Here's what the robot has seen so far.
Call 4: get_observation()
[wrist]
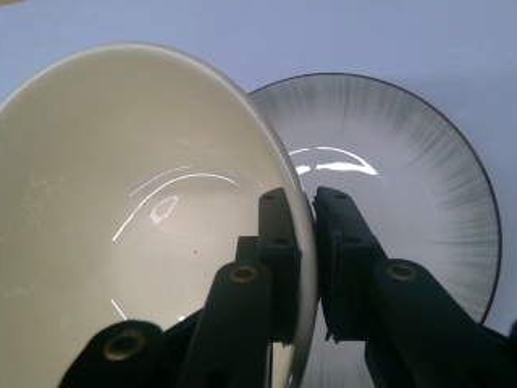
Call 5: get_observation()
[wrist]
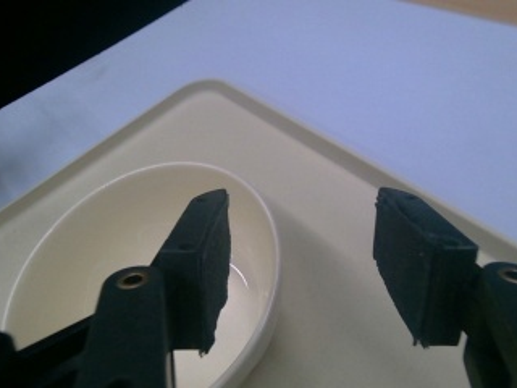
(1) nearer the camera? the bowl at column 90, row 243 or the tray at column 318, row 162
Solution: The bowl
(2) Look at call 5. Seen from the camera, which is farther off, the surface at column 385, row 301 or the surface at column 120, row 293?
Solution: The surface at column 385, row 301
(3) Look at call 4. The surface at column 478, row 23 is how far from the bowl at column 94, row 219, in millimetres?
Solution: 242 millimetres
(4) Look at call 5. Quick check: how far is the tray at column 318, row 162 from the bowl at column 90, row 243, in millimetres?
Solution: 150 millimetres
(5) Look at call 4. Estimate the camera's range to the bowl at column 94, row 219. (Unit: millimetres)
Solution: 156 millimetres
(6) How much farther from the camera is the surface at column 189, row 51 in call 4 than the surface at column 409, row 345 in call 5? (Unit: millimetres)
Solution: 110 millimetres
